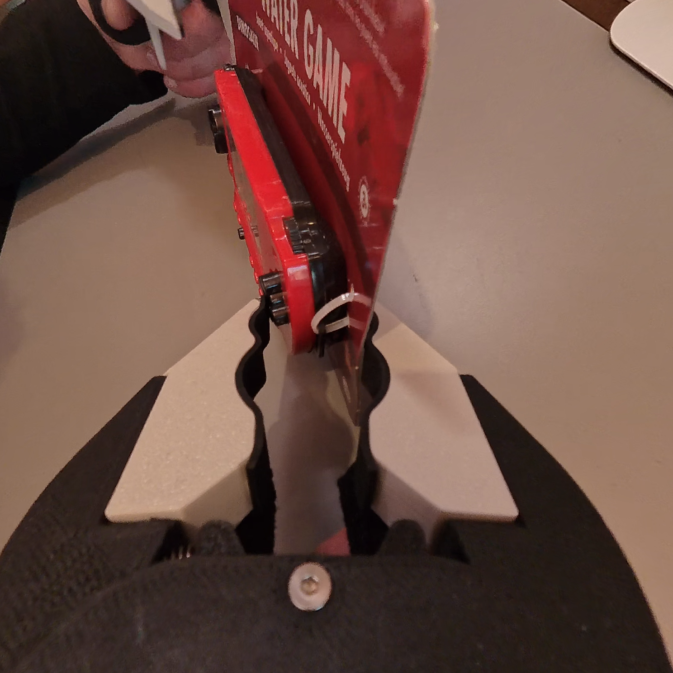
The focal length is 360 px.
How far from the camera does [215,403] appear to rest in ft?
0.269

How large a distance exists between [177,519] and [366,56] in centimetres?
8.9

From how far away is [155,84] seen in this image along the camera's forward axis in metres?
0.327

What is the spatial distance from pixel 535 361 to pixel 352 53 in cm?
13.2

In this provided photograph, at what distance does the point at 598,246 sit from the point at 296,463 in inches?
6.51

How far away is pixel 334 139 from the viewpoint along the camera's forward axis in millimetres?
96

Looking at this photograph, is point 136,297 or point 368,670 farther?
point 136,297

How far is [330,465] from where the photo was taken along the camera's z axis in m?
0.163

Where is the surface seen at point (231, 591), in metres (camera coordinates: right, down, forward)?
(-0.014, 0.034, 0.048)

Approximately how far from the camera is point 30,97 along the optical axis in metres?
0.303

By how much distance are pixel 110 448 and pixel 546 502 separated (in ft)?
0.270

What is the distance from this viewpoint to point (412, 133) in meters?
0.061

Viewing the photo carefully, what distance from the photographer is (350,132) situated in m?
0.084

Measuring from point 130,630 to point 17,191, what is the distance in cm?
52.6

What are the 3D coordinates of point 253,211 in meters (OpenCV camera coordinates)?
(-0.032, -0.047, 0.135)

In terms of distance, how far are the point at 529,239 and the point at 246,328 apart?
0.473 ft

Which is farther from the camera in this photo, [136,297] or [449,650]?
[136,297]

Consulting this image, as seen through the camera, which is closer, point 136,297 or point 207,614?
point 207,614

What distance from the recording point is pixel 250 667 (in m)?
0.042

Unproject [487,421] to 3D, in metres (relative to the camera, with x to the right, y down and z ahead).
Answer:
(0.033, 0.019, 0.082)

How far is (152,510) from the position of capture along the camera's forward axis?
0.061m
